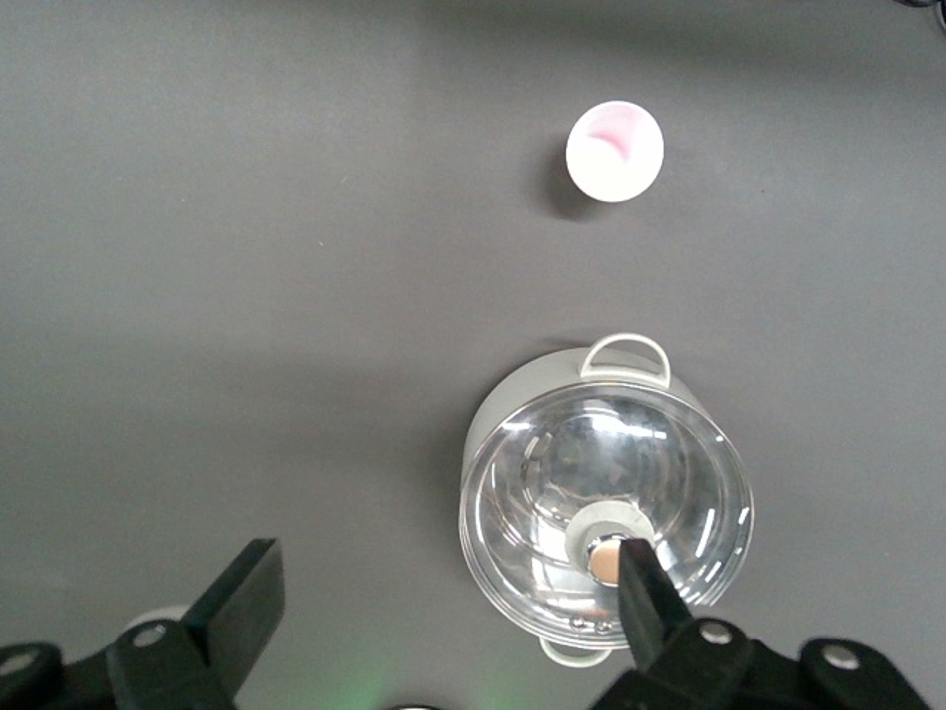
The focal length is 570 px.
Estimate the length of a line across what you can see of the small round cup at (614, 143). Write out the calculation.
True span ≈ 8.3 cm
Edge pixels: (614, 101), (614, 201)
Span in pixels = 201 - 101 = 100 px
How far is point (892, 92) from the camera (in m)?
0.51
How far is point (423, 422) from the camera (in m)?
0.59
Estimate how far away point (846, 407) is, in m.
0.57
